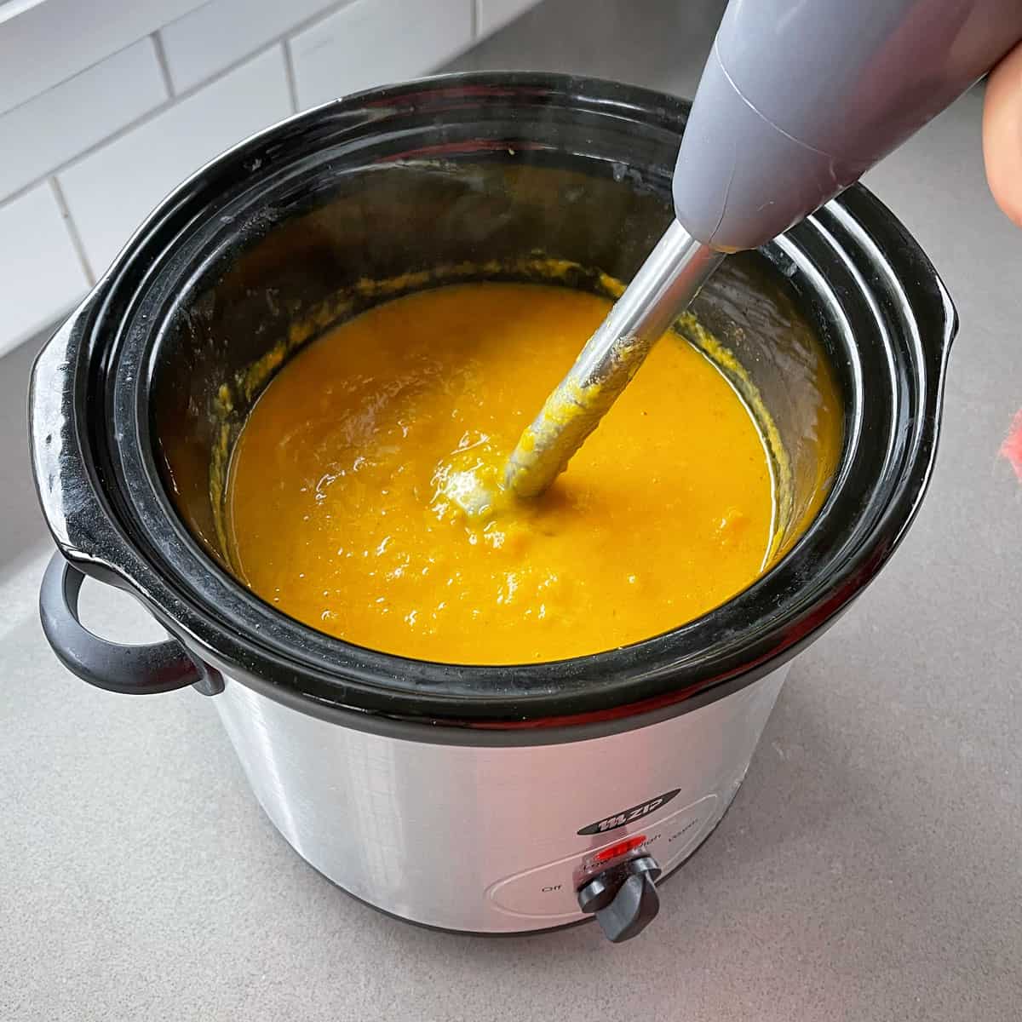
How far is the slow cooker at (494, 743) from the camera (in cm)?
35.5
